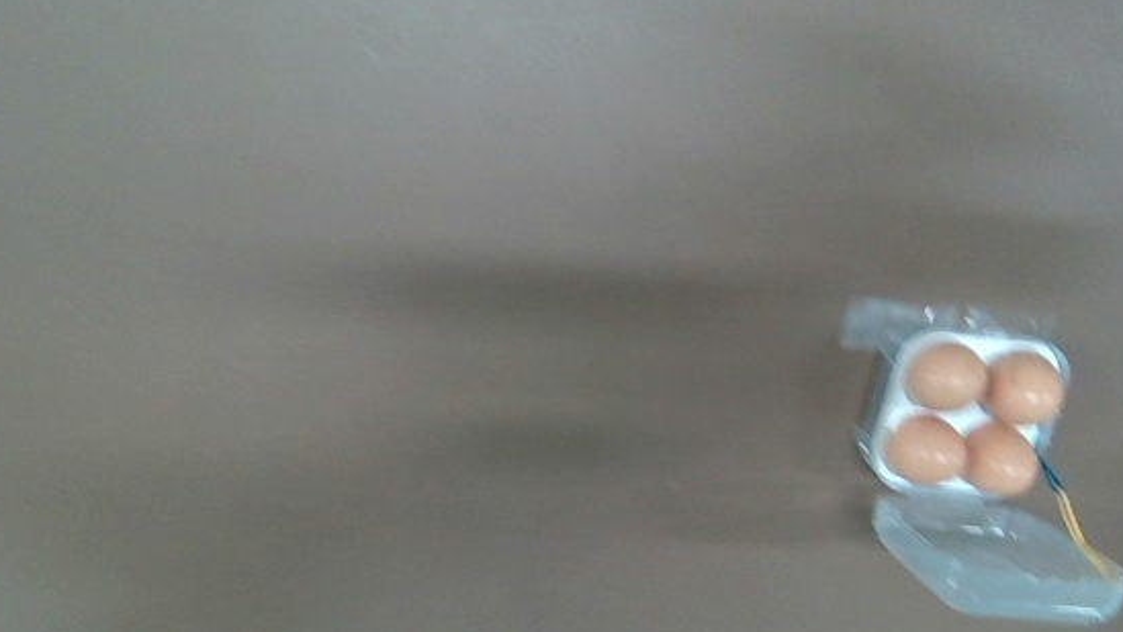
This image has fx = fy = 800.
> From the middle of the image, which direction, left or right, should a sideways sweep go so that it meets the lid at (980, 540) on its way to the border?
Right.
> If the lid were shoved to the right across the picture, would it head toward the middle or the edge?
The edge.
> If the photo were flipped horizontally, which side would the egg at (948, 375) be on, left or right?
Left.
